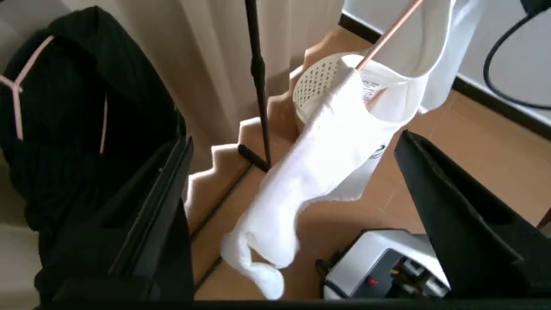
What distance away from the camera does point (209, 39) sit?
2.631 ft

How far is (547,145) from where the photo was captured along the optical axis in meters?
1.309

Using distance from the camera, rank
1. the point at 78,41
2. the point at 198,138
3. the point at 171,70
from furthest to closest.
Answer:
the point at 198,138 > the point at 171,70 > the point at 78,41

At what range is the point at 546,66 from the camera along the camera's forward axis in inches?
44.50

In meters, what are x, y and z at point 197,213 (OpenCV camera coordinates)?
(-0.355, 0.277, 1.312)

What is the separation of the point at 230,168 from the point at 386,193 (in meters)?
0.759

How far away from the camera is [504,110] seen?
4.480ft

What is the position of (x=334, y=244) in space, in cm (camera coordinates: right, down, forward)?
(27.1, 39.7, 123.2)

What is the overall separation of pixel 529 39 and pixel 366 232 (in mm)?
1010

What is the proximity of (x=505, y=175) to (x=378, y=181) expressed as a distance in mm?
572

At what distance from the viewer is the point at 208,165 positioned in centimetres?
137.8

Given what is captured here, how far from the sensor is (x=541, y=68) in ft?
3.764

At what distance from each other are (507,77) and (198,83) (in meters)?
1.360

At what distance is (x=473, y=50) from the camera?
4.211 feet

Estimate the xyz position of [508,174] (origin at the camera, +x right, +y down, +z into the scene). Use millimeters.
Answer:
(1084, 89, 1273)

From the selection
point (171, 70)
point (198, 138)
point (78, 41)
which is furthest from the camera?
point (198, 138)

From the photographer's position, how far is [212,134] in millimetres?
1215

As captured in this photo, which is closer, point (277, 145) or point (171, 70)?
point (171, 70)

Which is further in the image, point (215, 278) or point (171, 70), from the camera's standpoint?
point (215, 278)

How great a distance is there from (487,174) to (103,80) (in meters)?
1.538

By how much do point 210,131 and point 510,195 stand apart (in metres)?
1.360

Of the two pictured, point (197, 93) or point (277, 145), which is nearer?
point (197, 93)

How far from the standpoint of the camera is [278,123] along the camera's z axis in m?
1.479
